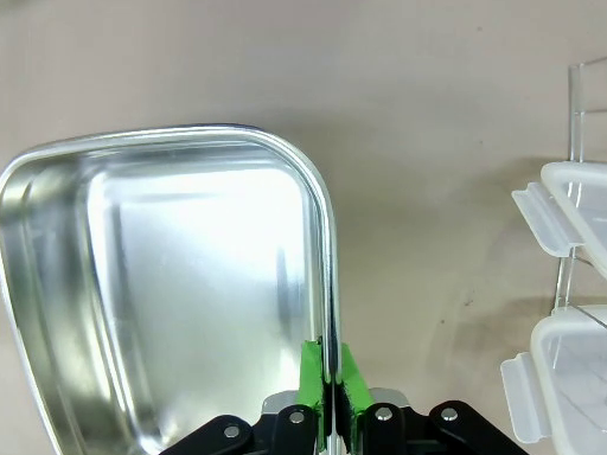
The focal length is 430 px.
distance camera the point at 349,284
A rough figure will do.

320 millimetres

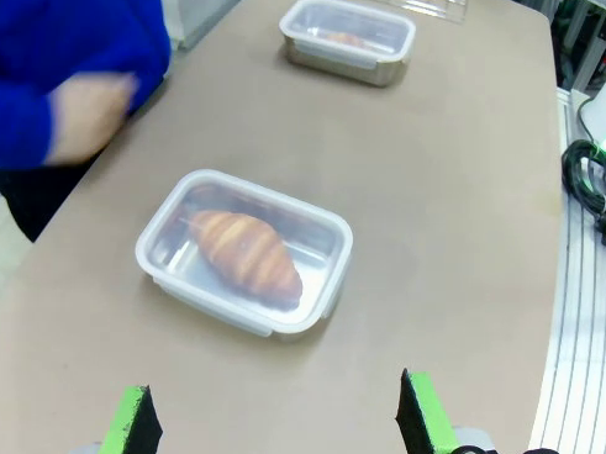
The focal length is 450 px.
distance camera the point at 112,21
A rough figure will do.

470 millimetres

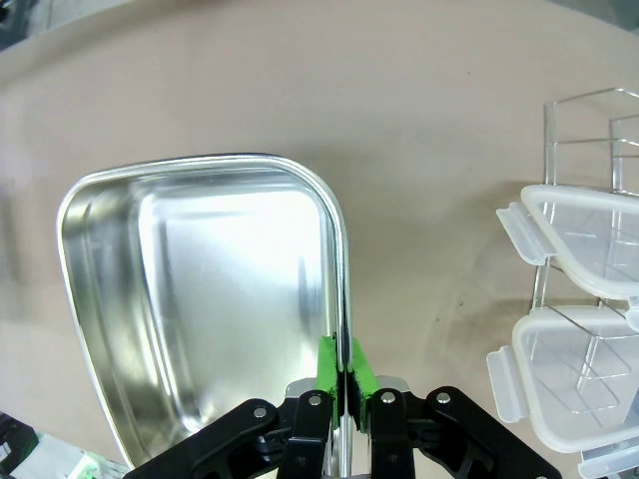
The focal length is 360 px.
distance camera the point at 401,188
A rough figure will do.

300 millimetres

